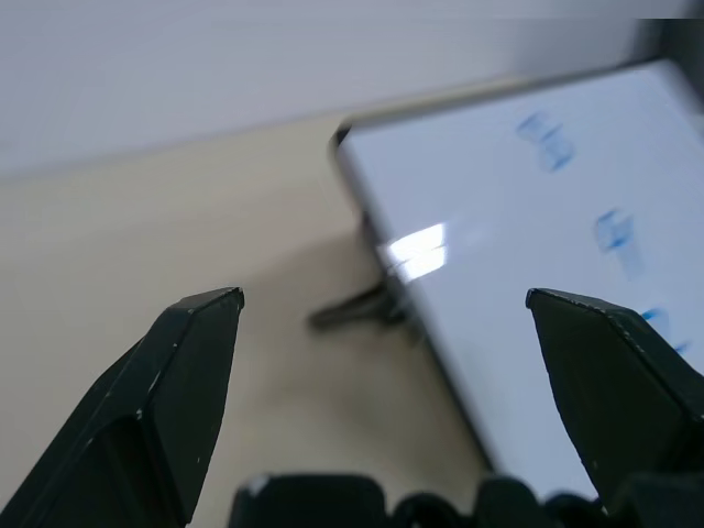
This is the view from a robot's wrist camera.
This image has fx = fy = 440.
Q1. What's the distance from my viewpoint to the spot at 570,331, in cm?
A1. 8.7cm.

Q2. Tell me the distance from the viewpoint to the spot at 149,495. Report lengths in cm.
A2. 6.4cm.

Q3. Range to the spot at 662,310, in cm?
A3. 18.9cm.

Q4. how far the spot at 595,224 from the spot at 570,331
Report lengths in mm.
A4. 133mm.

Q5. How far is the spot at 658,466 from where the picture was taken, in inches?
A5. 2.5in.

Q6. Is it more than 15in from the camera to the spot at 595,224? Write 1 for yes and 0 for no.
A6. 0

